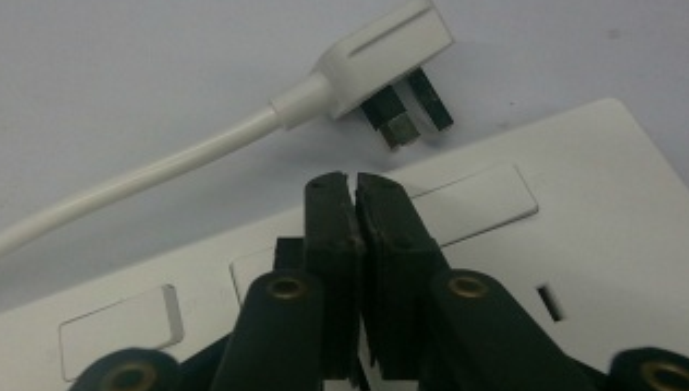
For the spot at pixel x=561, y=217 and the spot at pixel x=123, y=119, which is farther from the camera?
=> the spot at pixel x=123, y=119
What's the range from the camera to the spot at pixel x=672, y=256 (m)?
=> 0.108 m
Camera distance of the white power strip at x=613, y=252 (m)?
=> 0.109 m
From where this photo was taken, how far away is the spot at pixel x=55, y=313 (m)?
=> 0.111 m
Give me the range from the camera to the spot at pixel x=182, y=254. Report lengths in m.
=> 0.115 m
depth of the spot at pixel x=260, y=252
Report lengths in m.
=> 0.113 m
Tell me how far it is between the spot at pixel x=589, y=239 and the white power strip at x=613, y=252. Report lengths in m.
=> 0.005 m
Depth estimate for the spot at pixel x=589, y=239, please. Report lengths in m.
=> 0.110 m
